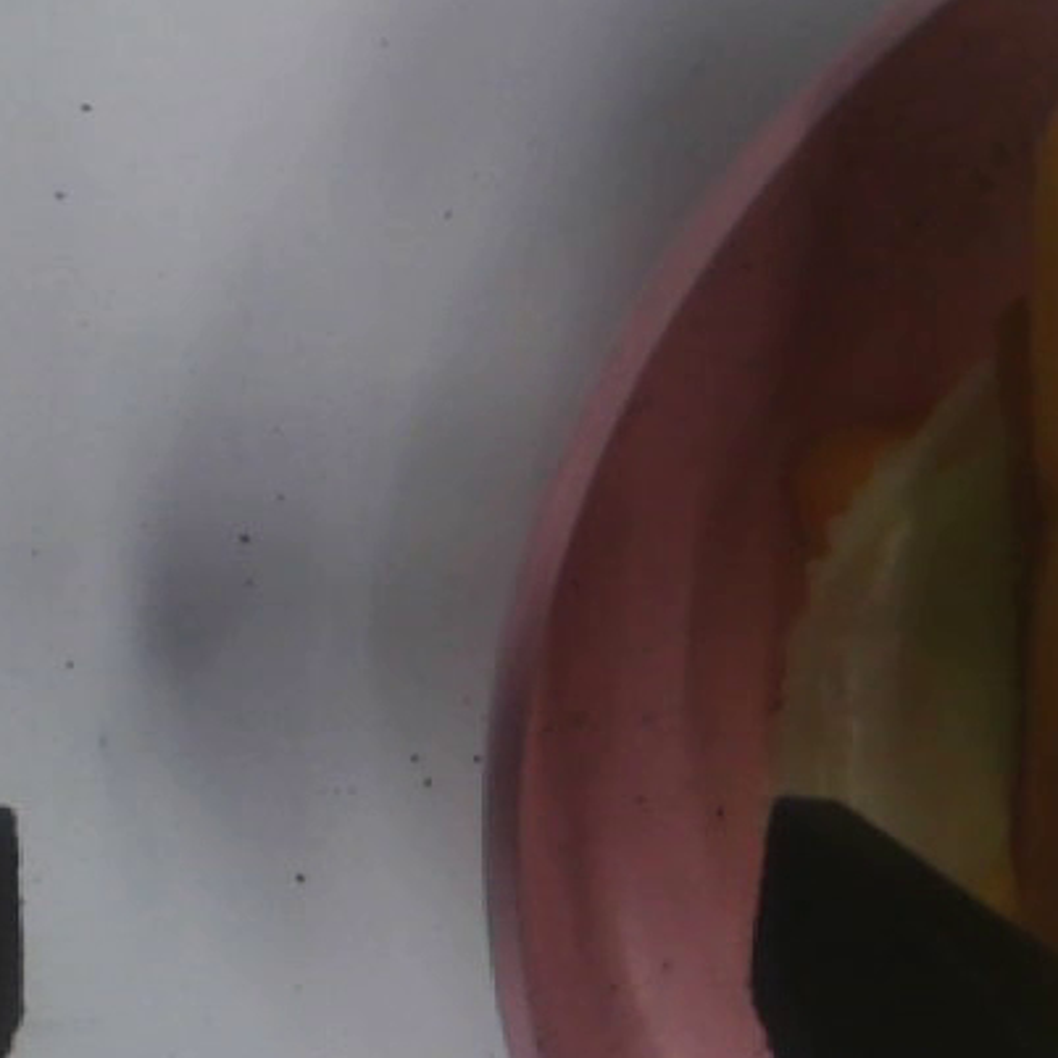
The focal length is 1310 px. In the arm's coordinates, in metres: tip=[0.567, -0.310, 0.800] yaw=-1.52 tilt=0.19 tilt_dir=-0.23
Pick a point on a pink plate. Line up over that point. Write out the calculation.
Pink plate: at (848, 269)
Spot straight below the gripper: (364, 746)
Error right in the picture ≈ 0.053 m
Error up in the picture ≈ 0.057 m
Picture right, in the arm's axes = (cos(yaw), sin(yaw)) = (cos(-1.52), sin(-1.52)) = (0.051, -0.999)
Picture up, in the arm's axes = (-sin(yaw), cos(yaw)) = (0.999, 0.051)
Move = error right × picture right + error up × picture up = 0.053 × (0.051, -0.999) + 0.057 × (0.999, 0.051) = (0.060, -0.050) m
Goal = tip + move = (0.567, -0.310) + (0.060, -0.050) = (0.627, -0.360) m
Length of the move = √(0.060² + (-0.050)²) = 0.078 m
Lined up to begin with (within 0.02 m)? 0.078 ≥ 0.02, so no
